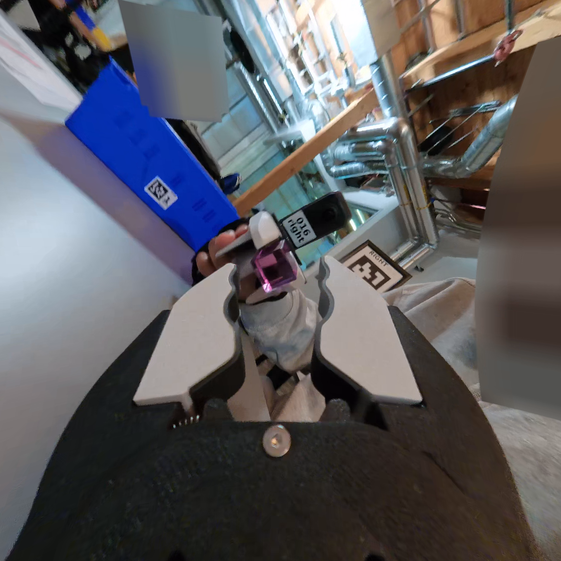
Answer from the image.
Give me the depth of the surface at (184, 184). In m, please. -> 0.370 metres
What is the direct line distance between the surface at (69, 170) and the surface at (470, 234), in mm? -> 3833 millimetres
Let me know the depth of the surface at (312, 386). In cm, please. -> 34.7 centimetres
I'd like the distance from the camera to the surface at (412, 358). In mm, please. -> 72 millimetres
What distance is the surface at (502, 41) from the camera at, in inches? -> 60.7 inches
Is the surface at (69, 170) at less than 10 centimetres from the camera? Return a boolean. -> false
